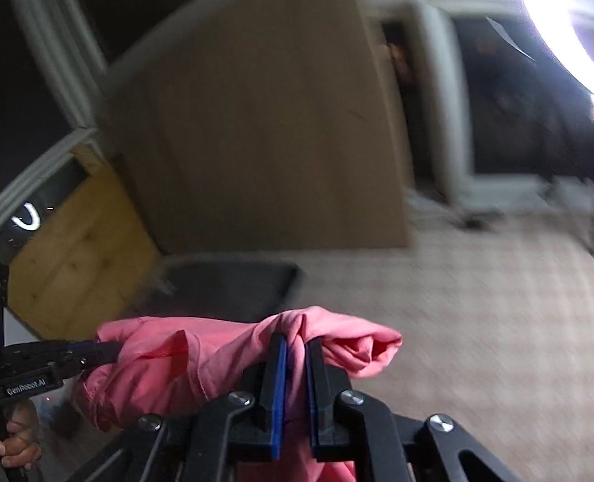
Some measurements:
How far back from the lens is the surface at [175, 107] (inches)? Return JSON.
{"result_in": 18}
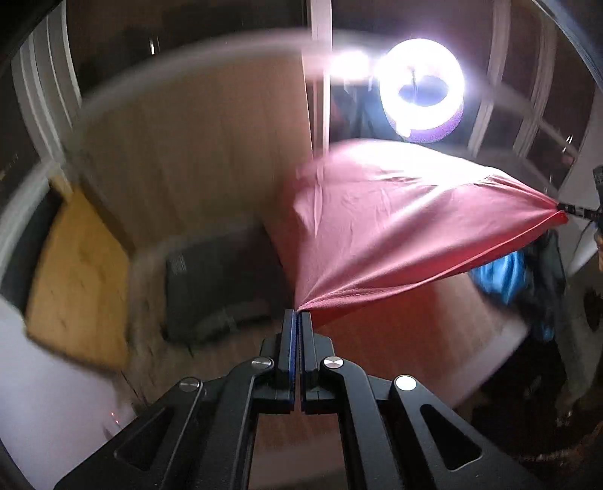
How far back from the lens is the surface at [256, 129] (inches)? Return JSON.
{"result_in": 17}
